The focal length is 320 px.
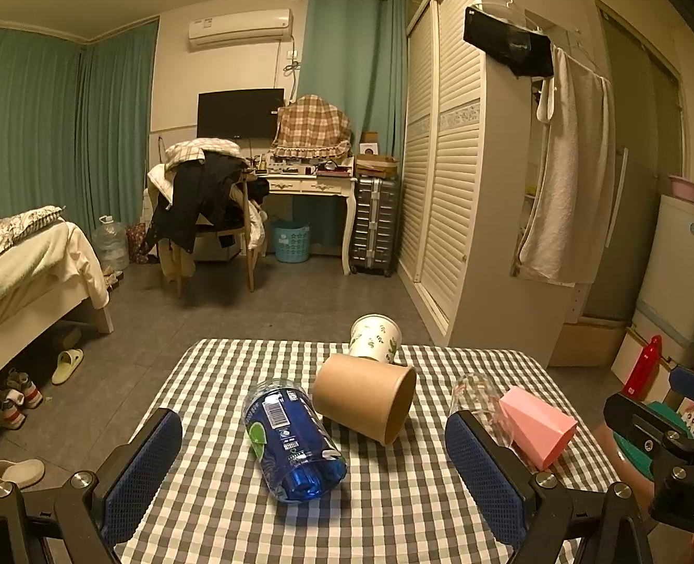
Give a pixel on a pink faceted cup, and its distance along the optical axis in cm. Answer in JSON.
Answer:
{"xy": [536, 427], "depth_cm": 27.5}

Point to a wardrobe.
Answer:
[466, 199]

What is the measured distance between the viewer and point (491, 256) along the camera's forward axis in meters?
1.161

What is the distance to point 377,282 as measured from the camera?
224.9 cm

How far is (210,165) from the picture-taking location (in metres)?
1.368

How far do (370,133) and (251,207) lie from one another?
1.270 meters

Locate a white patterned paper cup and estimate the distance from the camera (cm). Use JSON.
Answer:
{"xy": [375, 338], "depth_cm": 39.8}

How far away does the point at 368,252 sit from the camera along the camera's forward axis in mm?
2324

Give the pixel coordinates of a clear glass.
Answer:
[476, 402]

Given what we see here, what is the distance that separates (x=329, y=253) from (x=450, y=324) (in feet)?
5.043

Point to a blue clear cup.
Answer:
(294, 440)

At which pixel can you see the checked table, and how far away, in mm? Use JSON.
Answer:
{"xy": [325, 553], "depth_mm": 185}

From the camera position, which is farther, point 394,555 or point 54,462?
point 54,462

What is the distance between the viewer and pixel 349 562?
0.585 feet

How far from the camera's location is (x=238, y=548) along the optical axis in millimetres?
177

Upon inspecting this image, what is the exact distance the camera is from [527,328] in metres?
1.278

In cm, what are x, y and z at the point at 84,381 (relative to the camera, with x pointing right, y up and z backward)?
(-106.3, -37.4, -93.7)

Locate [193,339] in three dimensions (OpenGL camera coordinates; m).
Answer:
(-0.705, -0.257, -1.344)

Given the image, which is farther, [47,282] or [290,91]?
[290,91]

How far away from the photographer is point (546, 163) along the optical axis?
3.334ft

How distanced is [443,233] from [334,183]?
2.914ft

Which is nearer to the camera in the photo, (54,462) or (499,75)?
(54,462)

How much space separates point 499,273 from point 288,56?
233.9 centimetres
